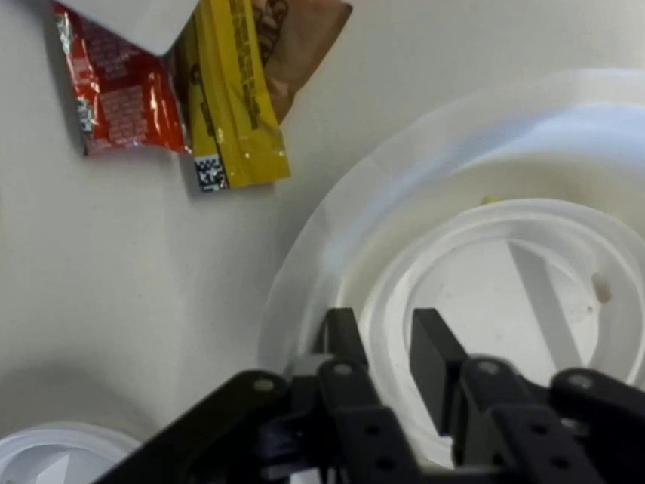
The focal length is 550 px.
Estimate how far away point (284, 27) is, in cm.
16.0
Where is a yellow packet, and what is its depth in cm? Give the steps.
Location: (234, 127)
Endpoints: (188, 98), (265, 85)
Size in the image = sqrt((265 - 188)^2 + (98 - 85)^2) = 78 px
Actual size: about 2.3 cm
Depth = focal length * actual size / size in the image = 550 * 2.3 / 78 = 16.2 cm
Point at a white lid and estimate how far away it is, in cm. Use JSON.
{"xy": [43, 463], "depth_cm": 20.4}
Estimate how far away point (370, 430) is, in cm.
9.7
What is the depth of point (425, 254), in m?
0.178
